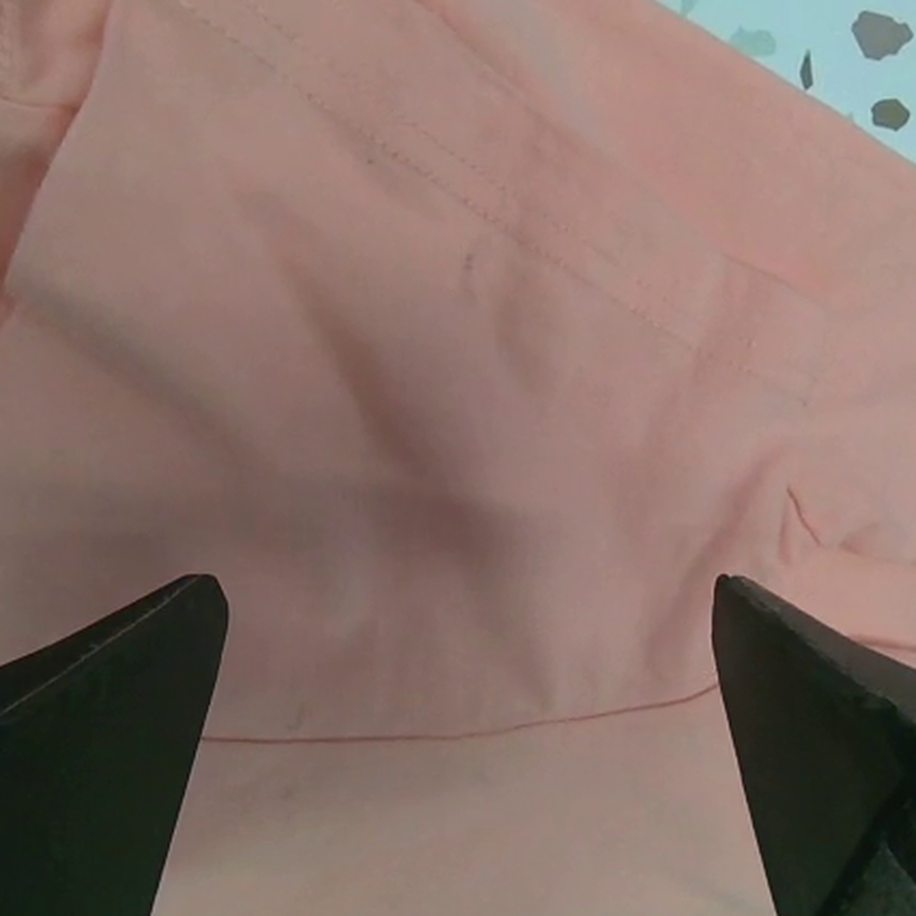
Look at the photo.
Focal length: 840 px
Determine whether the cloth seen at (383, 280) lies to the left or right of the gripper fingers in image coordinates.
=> left
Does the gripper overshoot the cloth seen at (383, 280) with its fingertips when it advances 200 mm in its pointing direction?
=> yes
